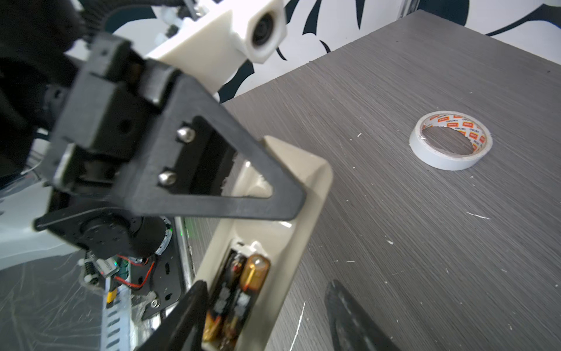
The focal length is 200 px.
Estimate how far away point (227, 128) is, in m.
0.094
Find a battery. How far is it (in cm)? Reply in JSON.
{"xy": [226, 285], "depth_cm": 10.1}
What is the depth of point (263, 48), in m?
0.130
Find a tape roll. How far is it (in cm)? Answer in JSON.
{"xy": [443, 160], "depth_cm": 28.1}
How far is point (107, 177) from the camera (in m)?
0.094
